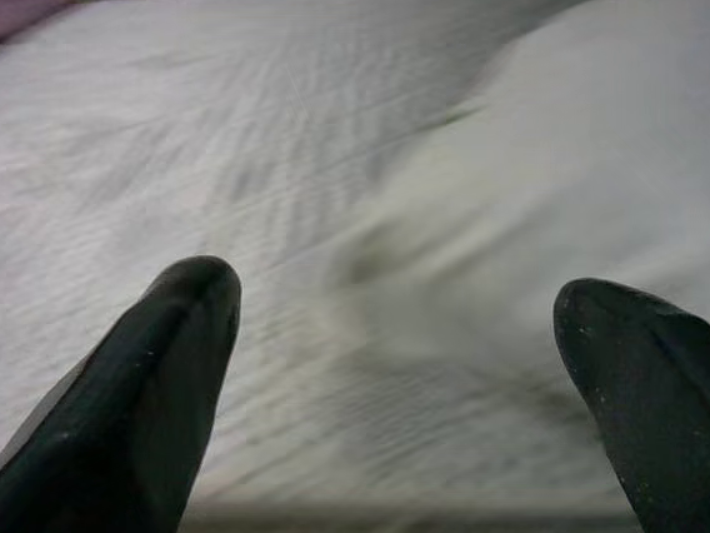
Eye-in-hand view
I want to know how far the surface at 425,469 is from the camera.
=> 285 mm.
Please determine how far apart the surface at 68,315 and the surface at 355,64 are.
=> 584 mm.
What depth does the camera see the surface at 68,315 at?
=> 397 mm.
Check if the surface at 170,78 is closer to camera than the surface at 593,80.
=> No.
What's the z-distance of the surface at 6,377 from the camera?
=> 354 mm.
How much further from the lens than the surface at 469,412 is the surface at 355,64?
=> 491 mm.
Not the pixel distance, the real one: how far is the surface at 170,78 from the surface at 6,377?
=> 589 mm.
